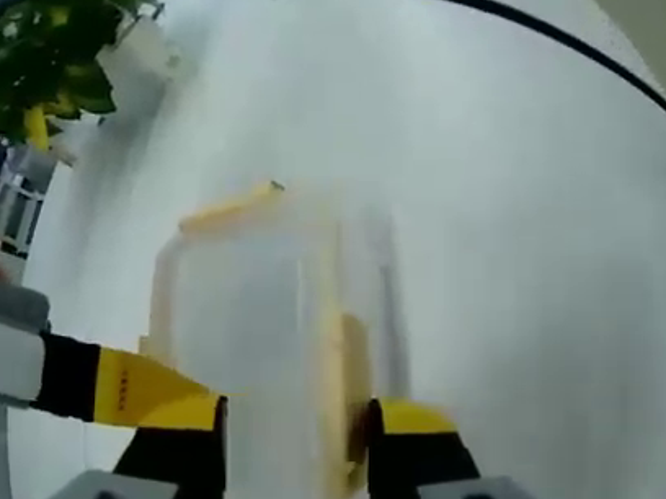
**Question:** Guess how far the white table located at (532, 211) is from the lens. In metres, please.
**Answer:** 0.151 metres.

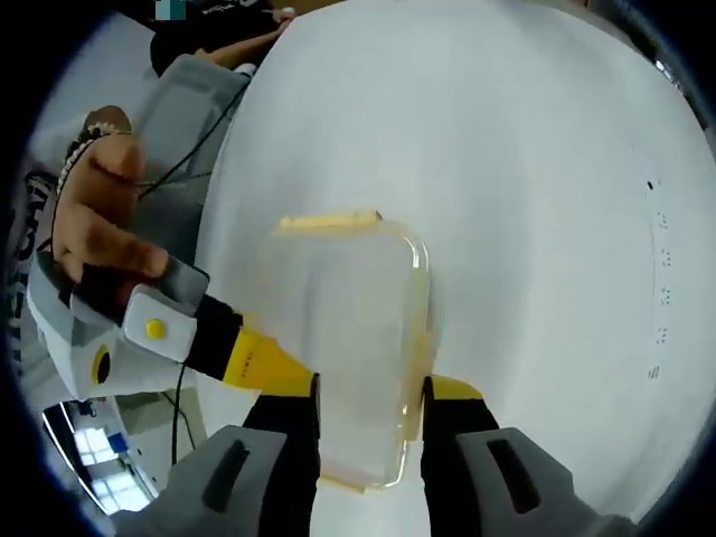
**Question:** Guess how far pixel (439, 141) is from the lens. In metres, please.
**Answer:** 0.180 metres.

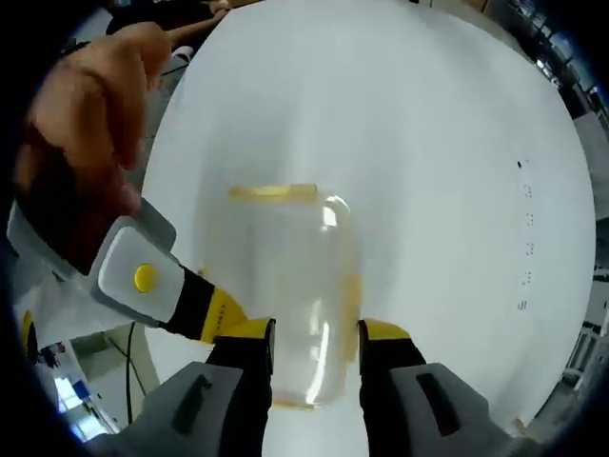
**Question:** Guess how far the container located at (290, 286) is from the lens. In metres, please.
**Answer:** 0.197 metres.

